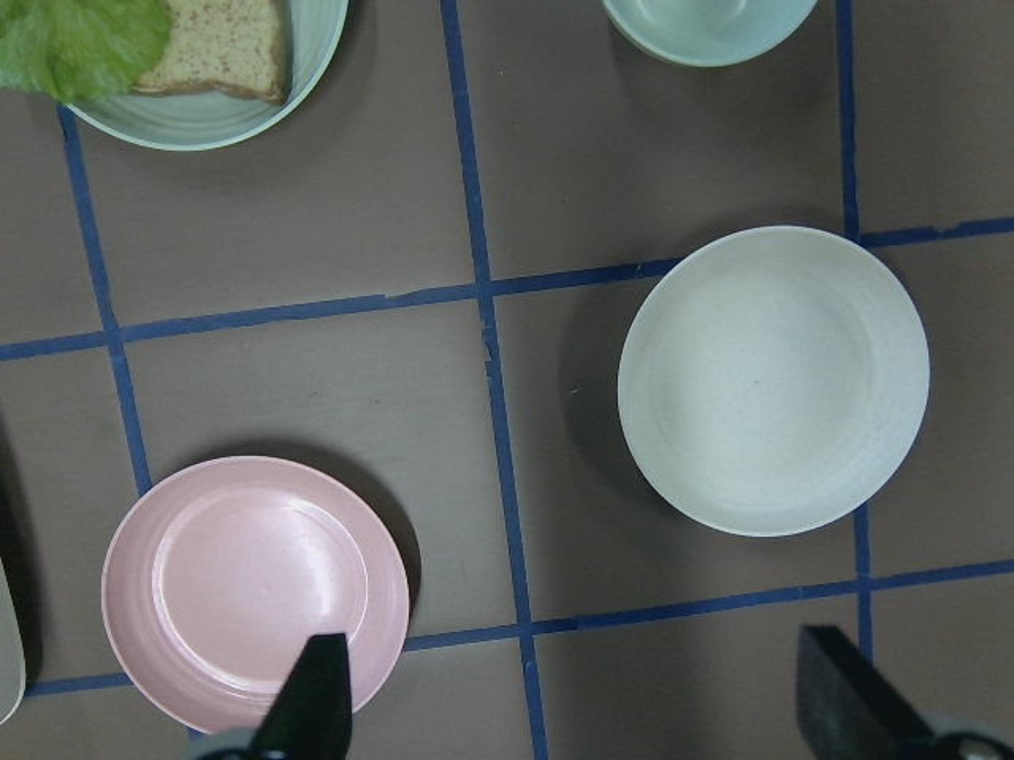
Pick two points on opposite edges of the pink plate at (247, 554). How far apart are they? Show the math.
True size ≈ 19.7 cm
Opposite edges: (103, 614), (401, 565)
Apparent size = √((401 − 103)² + (614 − 565)²) = 302 px
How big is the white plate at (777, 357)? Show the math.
True size ≈ 20.0 cm
Opposite edges: (618, 380), (927, 380)
Apparent size = 927 − 618 = 309 px
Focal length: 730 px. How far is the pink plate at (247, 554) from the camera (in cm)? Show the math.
Distance from the camera = focal length × true size ÷ apparent size = 730 × 19.7 ÷ 302 = 47.6 cm
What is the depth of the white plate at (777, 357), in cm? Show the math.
Distance from the camera = focal length × true size ÷ apparent size = 730 × 20.0 ÷ 309 = 47.2 cm
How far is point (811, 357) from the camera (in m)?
0.487
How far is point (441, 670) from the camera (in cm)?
52.5
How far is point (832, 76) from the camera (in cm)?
46.5
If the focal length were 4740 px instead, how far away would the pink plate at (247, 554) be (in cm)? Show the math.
Distance from the camera = focal length × true size ÷ apparent size = 4740 × 19.7 ÷ 302 = 309.2 cm
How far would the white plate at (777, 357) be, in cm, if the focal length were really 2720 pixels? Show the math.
Distance from the camera = focal length × true size ÷ apparent size = 2720 × 20.0 ÷ 309 = 176.1 cm
